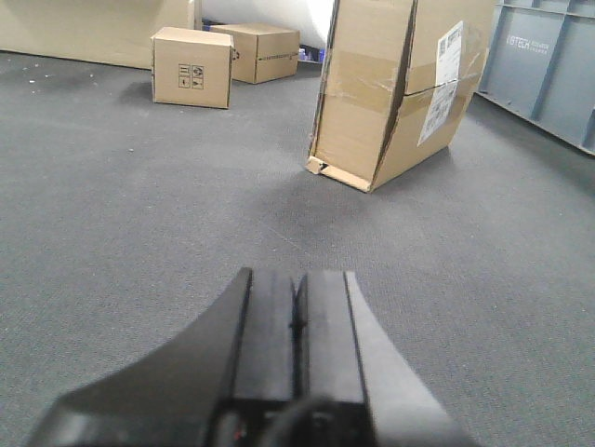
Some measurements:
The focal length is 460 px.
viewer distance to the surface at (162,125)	663 mm
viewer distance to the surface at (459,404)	275 mm
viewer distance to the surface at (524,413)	275 mm
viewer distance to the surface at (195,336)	91 mm
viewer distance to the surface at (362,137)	511 mm
